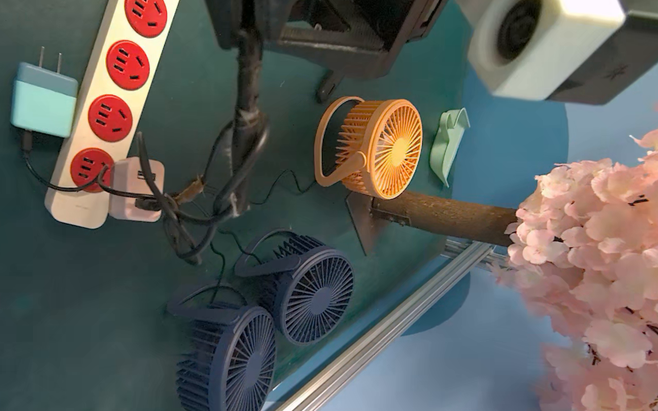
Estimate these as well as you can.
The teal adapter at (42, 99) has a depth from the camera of 23.6 centimetres.
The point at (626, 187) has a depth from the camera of 42.5 centimetres.
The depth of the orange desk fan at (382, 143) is 49.2 centimetres.
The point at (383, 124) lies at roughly 48.5 centimetres from the camera.
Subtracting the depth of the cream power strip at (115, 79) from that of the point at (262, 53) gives -18.1 centimetres.
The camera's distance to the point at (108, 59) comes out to 26.4 centimetres.
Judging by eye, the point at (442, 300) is 87.9 centimetres from the camera.
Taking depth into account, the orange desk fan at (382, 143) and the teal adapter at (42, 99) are 38.7 centimetres apart.
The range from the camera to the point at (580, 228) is 44.4 centimetres.
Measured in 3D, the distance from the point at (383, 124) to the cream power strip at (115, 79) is 32.9 centimetres.
